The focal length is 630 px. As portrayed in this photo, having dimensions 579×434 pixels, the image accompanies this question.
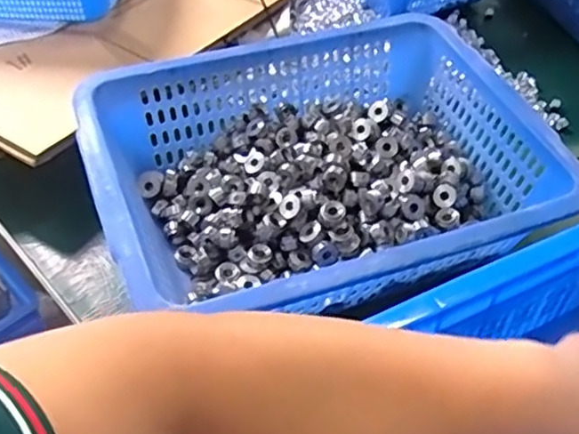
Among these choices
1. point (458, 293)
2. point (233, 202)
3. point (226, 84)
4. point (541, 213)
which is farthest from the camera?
point (226, 84)

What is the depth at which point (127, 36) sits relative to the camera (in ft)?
2.195

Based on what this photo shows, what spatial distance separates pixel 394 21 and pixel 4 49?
0.389 m

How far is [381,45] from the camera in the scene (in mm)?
614

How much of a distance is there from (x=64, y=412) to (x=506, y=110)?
0.437m

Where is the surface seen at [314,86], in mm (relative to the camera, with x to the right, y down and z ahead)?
(25, -127, 612)

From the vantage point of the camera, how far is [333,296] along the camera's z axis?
0.406m

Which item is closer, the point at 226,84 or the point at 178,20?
the point at 226,84

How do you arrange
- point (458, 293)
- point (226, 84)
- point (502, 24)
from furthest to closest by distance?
point (502, 24) → point (226, 84) → point (458, 293)

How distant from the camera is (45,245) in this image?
57.0cm

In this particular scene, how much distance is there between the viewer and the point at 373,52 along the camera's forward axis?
61.5cm

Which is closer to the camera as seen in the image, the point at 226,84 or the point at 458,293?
the point at 458,293

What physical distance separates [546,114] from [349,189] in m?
0.316

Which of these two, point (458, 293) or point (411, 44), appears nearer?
point (458, 293)

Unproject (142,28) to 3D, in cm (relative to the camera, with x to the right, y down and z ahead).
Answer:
(-15.8, -20.3, 68.7)

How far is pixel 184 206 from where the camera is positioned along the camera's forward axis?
554 mm

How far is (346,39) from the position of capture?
596 mm

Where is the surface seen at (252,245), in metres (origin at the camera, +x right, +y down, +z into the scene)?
(-0.031, 0.023, 0.528)

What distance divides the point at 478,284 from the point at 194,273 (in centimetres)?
24.0

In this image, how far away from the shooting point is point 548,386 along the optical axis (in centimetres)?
31.1

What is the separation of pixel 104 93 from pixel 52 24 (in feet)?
0.562

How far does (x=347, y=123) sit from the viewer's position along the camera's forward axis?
574 mm

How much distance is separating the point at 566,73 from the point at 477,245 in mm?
435
